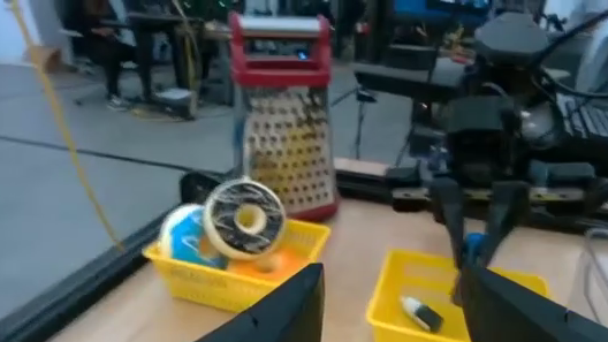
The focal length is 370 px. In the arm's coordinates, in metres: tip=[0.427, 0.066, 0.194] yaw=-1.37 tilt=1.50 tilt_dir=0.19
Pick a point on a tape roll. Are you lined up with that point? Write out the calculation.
Tape roll: pixel (244, 219)
Spot straight below the gripper: below the picture
Offset right in the picture ≈ -0.118 m
Offset up in the picture ≈ 0.249 m
Picture right, in the arm's axes = (cos(yaw), sin(yaw)) = (cos(-1.37), sin(-1.37)) = (0.199, -0.980)
Picture up, in the arm's axes = (-sin(yaw), cos(yaw)) = (0.980, 0.199)
Move = offset right × picture right + offset up × picture up = -0.118 × (0.199, -0.980) + 0.249 × (0.980, 0.199) = (0.221, 0.165) m
Target = tip + move = (0.427, 0.066) + (0.221, 0.165) = (0.648, 0.231) m
Distance to move = √(0.221² + 0.165²) = 0.276 m
Lined up (within 0.02 m)? 0.276 ≥ 0.02, so no
